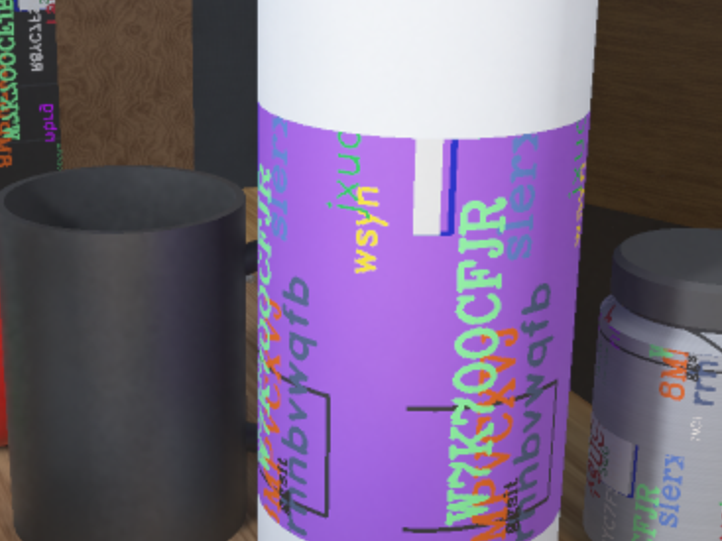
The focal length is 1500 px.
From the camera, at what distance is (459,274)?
37.1 centimetres

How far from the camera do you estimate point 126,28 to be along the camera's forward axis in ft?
3.359

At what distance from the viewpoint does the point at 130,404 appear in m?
0.448

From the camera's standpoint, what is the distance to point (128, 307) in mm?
439

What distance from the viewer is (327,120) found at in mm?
365

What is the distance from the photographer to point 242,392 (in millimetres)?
482

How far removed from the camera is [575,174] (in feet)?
1.264

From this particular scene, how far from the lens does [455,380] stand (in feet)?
1.246
